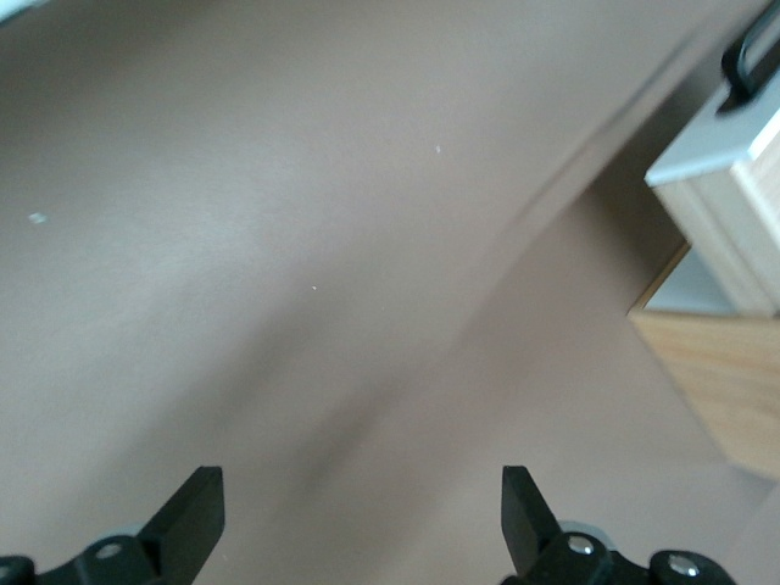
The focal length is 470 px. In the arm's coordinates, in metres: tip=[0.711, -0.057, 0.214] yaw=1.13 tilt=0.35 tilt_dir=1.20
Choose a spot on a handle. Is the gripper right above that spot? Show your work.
Handle: at (746, 82)
Where the gripper would land: (285, 360)
Offset right in the picture ≈ 0.310 m
Offset up in the picture ≈ 0.199 m
Picture right, in the arm's axes = (cos(yaw), sin(yaw)) = (cos(1.13), sin(1.13)) = (0.427, 0.904)
Picture up, in the arm's axes = (-sin(yaw), cos(yaw)) = (-0.904, 0.427)
Move = offset right × picture right + offset up × picture up = 0.310 × (0.427, 0.904) + 0.199 × (-0.904, 0.427) = (-0.048, 0.365) m
New position = tip + move = (0.711, -0.057) + (-0.048, 0.365) = (0.663, 0.308) m
Distance to move = √((-0.048)² + 0.365²) = 0.368 m
Lined up (within 0.02 m)? 0.368 ≥ 0.02, so no
